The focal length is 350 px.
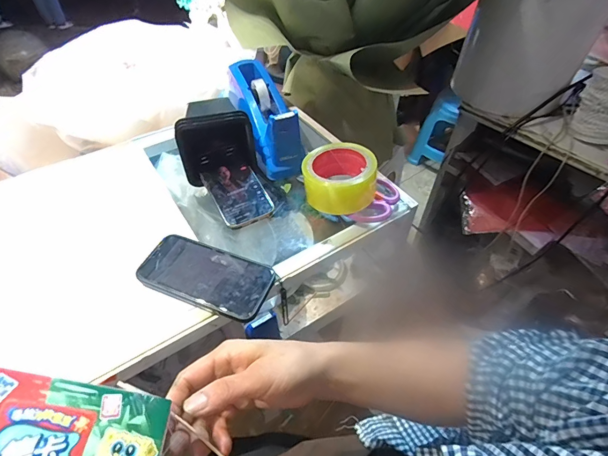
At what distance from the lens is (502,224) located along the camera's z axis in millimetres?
780

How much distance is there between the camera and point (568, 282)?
2.838 ft

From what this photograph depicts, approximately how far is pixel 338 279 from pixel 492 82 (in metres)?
0.659

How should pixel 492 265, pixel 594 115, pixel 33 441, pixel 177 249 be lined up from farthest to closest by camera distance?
pixel 492 265
pixel 594 115
pixel 177 249
pixel 33 441

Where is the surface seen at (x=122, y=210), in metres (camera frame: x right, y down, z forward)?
(-0.279, -0.026, 0.538)

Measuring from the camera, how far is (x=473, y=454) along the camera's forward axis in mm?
220

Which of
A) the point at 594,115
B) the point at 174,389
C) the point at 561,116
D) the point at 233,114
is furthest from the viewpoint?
the point at 561,116

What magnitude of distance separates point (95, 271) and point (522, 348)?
0.508 metres

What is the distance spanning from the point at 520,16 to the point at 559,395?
72.0 centimetres

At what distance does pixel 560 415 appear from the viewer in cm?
23.8

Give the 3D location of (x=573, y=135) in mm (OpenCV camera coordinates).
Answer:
(529, -182, 688)

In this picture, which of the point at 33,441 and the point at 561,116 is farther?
the point at 561,116

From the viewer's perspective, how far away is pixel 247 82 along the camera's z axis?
0.574 m

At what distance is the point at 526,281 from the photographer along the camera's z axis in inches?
35.60

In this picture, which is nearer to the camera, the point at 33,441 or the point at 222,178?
the point at 33,441

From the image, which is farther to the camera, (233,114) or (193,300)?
(233,114)

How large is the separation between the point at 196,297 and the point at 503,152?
2.686ft

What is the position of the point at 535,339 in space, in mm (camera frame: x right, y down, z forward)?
(216, 104, 327)

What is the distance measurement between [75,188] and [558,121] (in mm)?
944

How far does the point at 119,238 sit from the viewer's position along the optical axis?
1.661ft

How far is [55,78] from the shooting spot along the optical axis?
85.2cm

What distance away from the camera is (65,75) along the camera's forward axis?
85.5cm

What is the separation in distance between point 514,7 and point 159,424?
2.800 feet
